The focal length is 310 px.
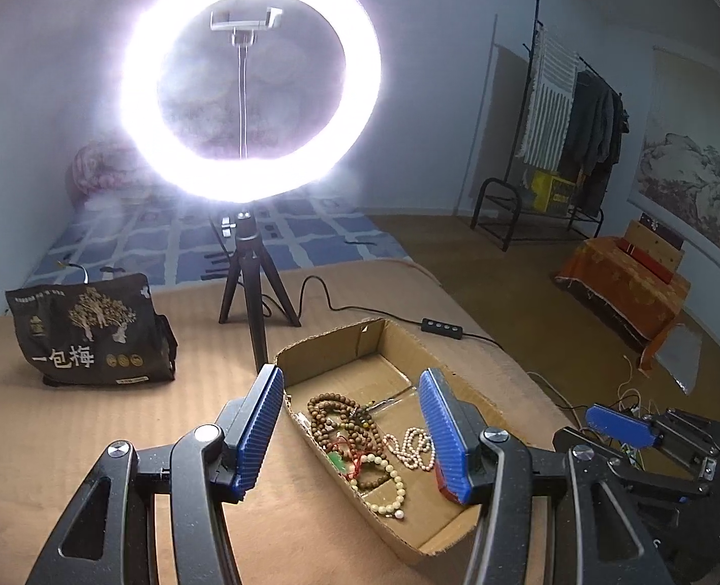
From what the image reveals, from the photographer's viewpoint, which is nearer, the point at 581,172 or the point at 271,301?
the point at 271,301

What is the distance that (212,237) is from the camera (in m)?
0.70

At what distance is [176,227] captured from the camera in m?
0.71

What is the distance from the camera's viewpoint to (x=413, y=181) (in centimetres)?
185.8

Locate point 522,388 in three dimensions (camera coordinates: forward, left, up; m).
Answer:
(0.413, -0.246, -0.144)

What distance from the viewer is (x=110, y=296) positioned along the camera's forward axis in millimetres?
263

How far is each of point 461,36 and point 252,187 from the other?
1947 millimetres

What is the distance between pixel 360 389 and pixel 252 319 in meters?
0.16

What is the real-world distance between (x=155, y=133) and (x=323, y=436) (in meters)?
0.36

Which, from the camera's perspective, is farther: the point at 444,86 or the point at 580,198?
the point at 580,198

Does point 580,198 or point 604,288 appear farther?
point 580,198

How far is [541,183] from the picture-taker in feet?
5.77

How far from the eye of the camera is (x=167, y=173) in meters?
0.26

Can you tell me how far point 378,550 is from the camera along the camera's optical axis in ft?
0.70

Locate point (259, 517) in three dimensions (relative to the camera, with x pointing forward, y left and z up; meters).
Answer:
(0.226, 0.092, -0.210)

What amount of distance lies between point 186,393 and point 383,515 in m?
0.26

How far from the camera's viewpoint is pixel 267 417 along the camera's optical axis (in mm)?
96

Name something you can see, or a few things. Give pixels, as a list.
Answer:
- cream bracelet (392, 486)
- red cord (356, 461)
